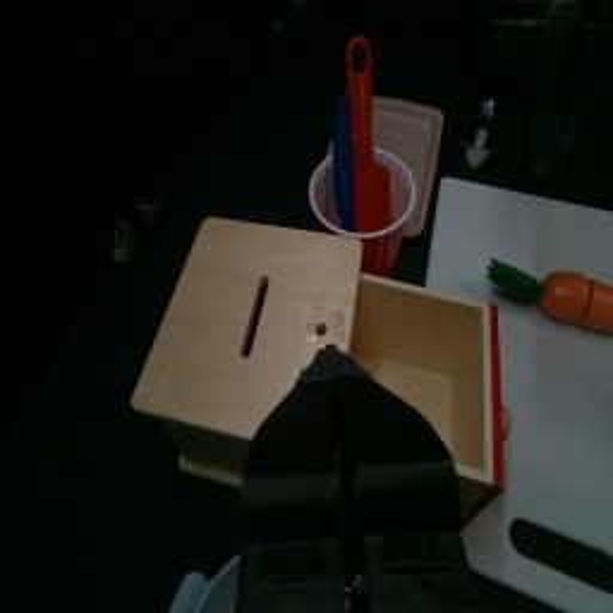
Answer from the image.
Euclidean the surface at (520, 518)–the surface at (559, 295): 17.7 cm.
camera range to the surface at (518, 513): 32.4 cm.
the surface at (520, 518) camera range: 32.4 cm.
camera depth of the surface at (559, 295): 38.6 cm.
